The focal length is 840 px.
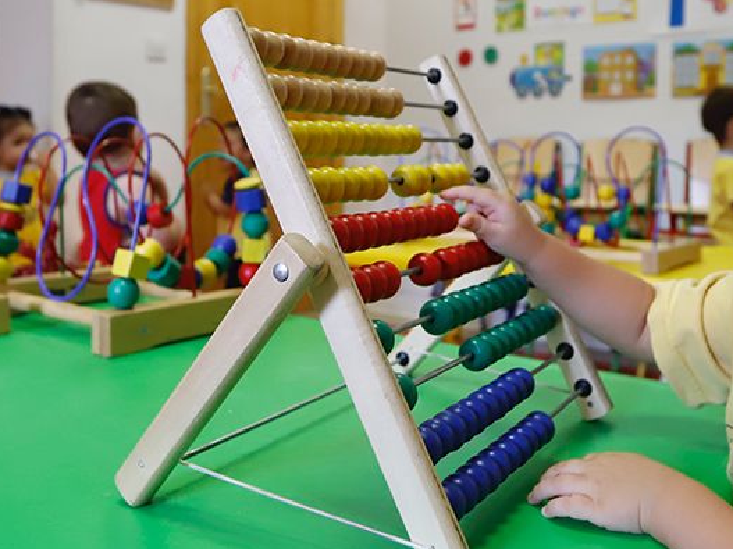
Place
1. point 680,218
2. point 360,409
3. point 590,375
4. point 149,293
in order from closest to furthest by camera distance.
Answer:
1. point 360,409
2. point 590,375
3. point 149,293
4. point 680,218

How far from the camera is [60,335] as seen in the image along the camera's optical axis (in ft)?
3.79

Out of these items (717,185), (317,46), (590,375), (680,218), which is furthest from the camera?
(680,218)

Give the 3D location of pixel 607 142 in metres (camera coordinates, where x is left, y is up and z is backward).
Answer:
(-1.05, 0.58, -3.59)

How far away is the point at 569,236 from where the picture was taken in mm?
2151

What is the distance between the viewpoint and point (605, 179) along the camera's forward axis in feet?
11.8

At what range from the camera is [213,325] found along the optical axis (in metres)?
1.19

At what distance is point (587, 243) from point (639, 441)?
139cm

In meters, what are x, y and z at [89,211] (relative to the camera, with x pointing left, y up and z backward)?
(0.42, 0.10, -1.29)

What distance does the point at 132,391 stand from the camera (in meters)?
0.90

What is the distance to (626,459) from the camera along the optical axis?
2.02 ft

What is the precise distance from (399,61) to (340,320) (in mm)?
4023

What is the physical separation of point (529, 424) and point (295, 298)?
0.84 feet

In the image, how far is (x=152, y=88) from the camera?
3.58 meters

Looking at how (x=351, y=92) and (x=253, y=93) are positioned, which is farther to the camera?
(x=351, y=92)

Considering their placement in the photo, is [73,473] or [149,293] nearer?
[73,473]

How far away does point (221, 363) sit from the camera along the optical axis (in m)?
0.58

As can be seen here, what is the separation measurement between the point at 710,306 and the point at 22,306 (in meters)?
0.96

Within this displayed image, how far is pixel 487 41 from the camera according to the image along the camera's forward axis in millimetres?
3946

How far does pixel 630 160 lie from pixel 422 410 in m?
2.97

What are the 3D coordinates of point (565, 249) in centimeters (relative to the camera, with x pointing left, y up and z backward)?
(-20, 3, -83)

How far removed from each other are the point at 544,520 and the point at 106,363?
59 centimetres

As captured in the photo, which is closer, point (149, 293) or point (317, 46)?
point (317, 46)
